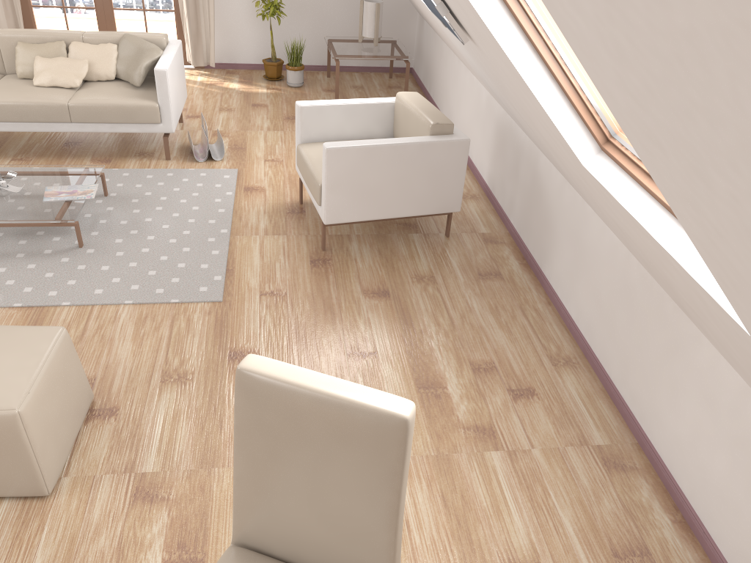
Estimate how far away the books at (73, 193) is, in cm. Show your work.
Endpoints: (44, 193), (96, 191)
Actual span ~ 29.3 cm
Span in the image = sqrt((96 - 44)**2 + (193 - 191)**2) = 52 px
Focal length ~ 650 px
Depth = focal length * actual span / span in the image = 650 * 29.3 / 52 = 366.2 cm
